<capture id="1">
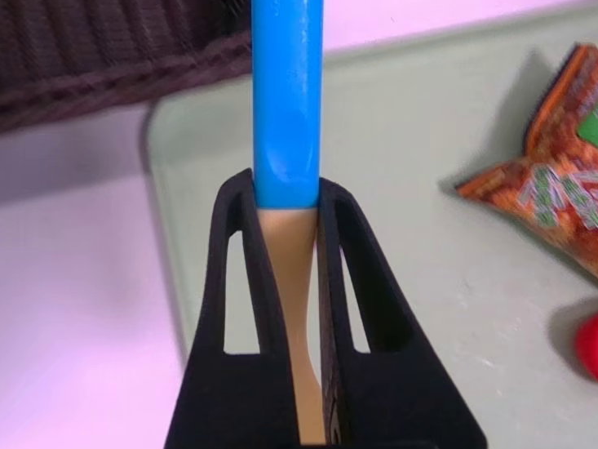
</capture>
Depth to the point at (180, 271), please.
About 29 centimeters

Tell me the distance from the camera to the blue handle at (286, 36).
About 10 centimeters

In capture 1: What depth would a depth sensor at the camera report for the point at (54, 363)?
About 28 centimeters

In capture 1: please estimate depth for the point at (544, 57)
About 32 centimeters

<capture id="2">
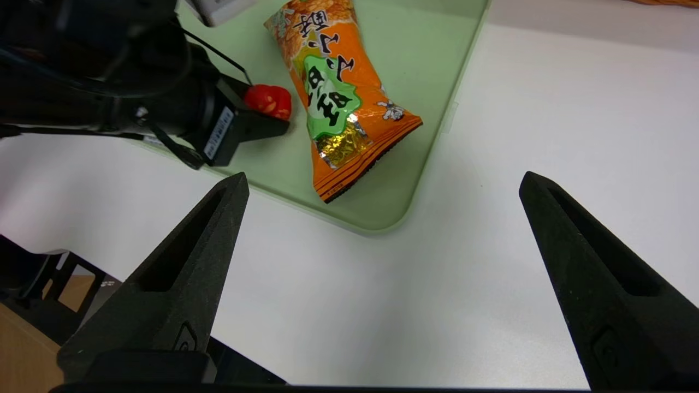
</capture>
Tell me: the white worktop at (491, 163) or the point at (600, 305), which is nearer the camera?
The point at (600, 305)

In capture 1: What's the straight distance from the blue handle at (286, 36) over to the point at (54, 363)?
About 26 centimeters

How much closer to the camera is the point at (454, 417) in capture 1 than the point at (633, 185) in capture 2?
20 centimeters

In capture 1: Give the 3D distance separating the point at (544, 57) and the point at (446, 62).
About 6 centimeters

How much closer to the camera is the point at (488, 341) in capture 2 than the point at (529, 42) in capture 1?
5 centimeters

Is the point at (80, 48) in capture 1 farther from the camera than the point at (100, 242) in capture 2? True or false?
False

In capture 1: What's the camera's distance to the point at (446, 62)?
About 31 centimeters

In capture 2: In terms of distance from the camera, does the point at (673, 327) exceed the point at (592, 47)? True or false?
False

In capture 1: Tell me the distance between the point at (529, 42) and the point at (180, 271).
About 24 centimeters

